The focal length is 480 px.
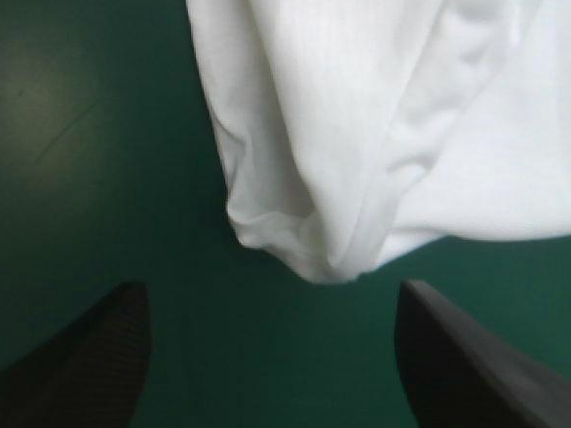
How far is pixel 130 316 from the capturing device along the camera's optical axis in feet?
0.34

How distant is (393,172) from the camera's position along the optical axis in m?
0.13

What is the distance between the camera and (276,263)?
0.18m

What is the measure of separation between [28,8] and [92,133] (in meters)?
0.04

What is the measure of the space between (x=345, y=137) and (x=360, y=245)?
32 mm

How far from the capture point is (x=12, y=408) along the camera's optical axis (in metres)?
0.07

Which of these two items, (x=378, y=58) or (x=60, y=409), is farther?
(x=378, y=58)

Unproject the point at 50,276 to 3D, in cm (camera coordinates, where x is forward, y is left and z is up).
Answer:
(17.0, 8.3, -2.2)

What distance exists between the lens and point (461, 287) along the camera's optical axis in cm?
19.1

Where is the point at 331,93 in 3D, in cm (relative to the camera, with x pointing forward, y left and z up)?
(12.6, -1.2, 3.2)

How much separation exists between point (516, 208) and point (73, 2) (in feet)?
0.53

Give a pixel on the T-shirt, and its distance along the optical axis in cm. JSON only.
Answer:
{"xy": [354, 125], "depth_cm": 12.6}

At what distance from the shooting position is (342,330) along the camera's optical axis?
0.632ft

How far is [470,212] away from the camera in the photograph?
167 millimetres

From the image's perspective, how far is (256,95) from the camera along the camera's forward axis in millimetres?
155

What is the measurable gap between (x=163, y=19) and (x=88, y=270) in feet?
0.29

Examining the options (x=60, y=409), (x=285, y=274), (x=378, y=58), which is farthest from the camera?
(x=285, y=274)

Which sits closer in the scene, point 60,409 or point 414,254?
point 60,409
